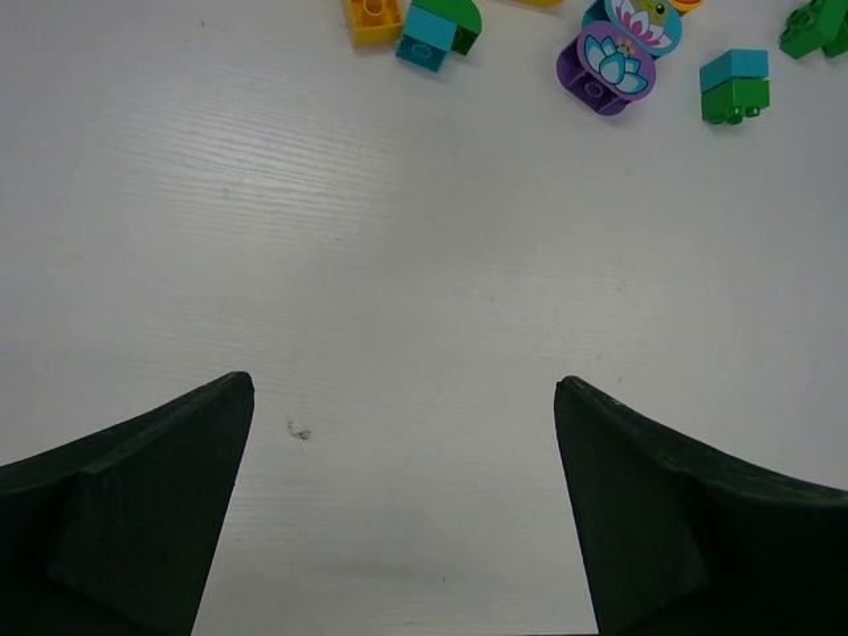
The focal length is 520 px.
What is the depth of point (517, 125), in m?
0.364
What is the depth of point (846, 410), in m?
0.429
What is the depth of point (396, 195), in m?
0.347
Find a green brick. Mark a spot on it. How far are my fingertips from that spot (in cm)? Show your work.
Where the fingertips would meet: at (399, 385), depth ≈ 14.9 cm
Green brick: at (740, 98), depth ≈ 36.6 cm
Ahead = object depth - fingertip depth = 36.6 - 14.9 = 21.7 cm
Right of the fingertips ≈ 23.6 cm
Down from the fingertips ≈ -18.0 cm
Total distance = sqrt(ahead^2 + right^2 + down^2) = sqrt(21.7^2 + 23.6^2 + (-18.0)^2) = 36.8 cm
